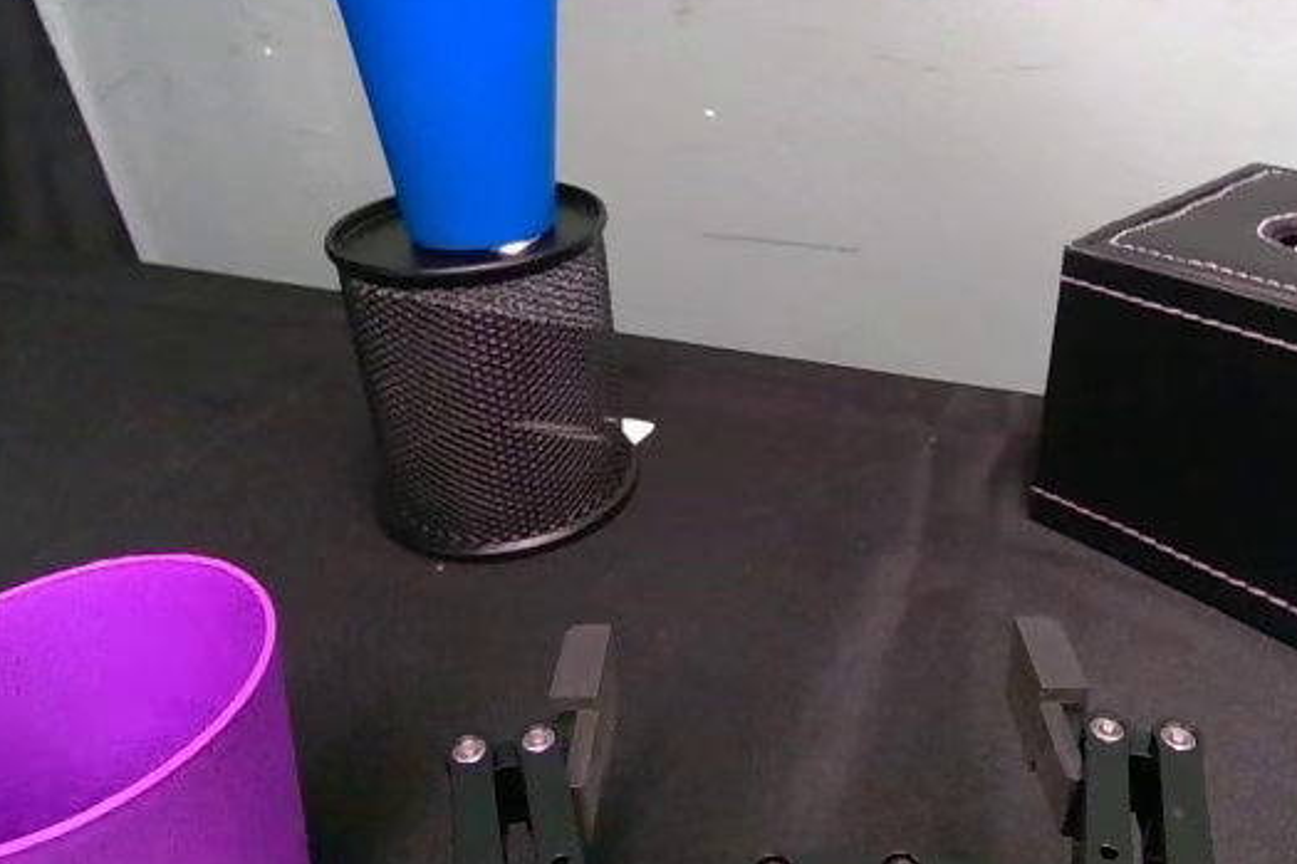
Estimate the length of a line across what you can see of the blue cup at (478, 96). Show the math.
Real span ≈ 5.2 cm
Edges: (367, 96), (558, 96)
Span in the image = 558 - 367 = 191 px
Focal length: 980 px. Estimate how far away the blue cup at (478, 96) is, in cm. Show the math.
Distance = focal length * real span / span in the image = 980 * 5.2 / 191 = 26.7 cm
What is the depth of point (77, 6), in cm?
89.2
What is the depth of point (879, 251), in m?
0.687
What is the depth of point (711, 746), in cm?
23.8
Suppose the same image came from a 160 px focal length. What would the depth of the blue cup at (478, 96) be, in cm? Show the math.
Distance = focal length * real span / span in the image = 160 * 5.2 / 191 = 4.4 cm
